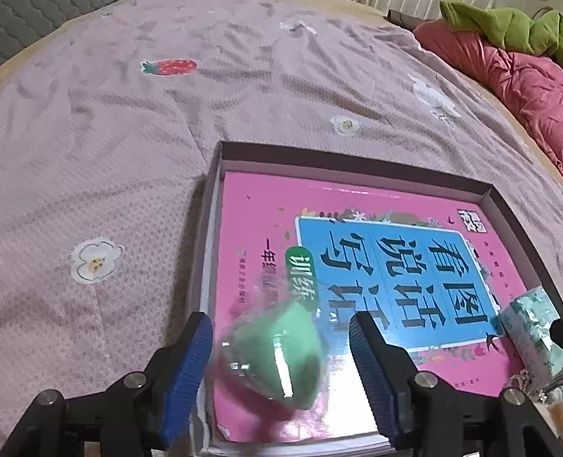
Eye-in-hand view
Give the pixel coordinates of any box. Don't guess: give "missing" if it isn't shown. (358, 167)
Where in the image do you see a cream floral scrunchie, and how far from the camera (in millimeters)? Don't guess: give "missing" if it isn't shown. missing
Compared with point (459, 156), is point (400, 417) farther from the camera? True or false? False.
